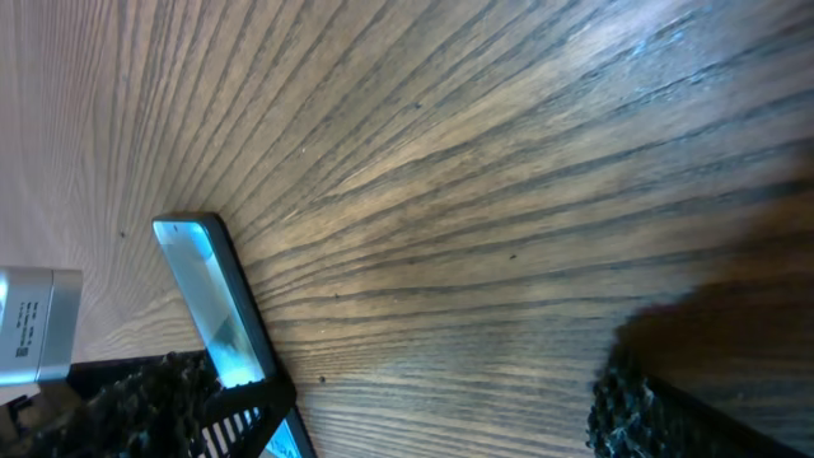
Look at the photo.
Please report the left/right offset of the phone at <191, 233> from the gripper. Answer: 10.5 cm to the left
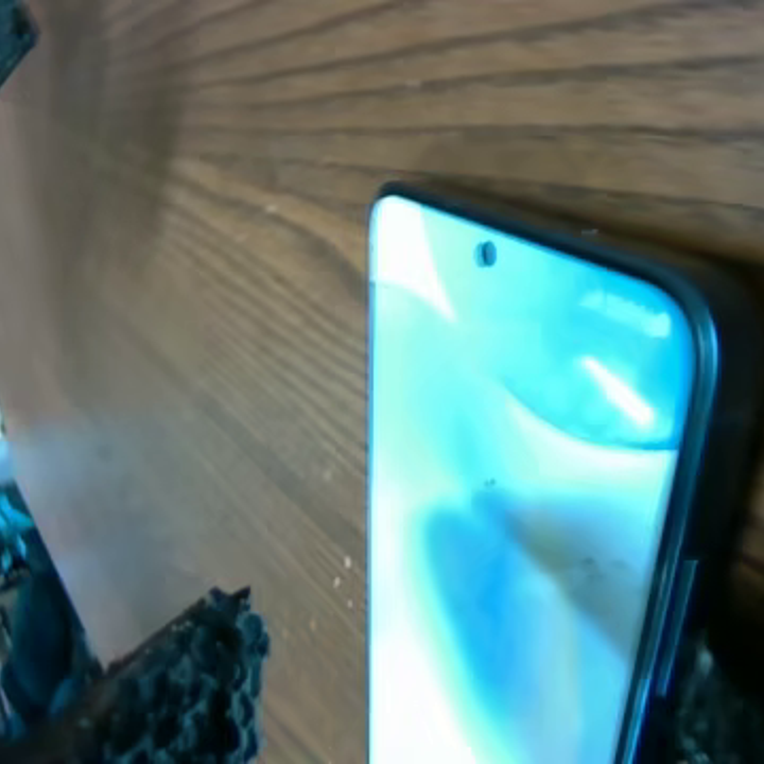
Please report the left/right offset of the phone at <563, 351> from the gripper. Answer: 1.2 cm to the right
